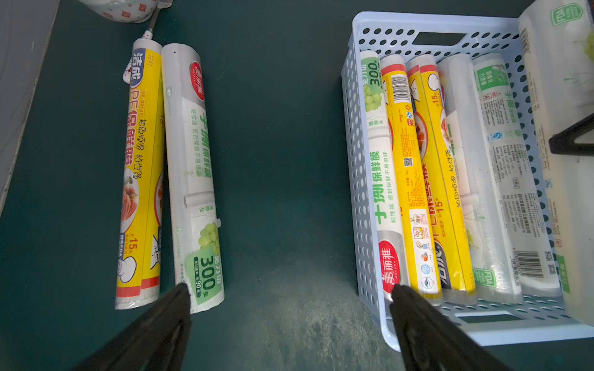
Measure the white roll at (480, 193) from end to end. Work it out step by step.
Real span ≈ 29.4 cm
Opposite edges: (455, 55), (501, 302)
Span in the image = √((501 − 455)² + (302 − 55)²) = 251 px
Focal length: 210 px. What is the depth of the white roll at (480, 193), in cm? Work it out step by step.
Depth = focal length × real span / span in the image = 210 × 29.4 / 251 = 24.6 cm
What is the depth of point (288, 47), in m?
0.321
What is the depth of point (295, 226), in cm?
27.3
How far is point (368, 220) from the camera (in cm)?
22.0
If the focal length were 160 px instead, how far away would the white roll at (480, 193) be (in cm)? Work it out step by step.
Depth = focal length × real span / span in the image = 160 × 29.4 / 251 = 18.7 cm
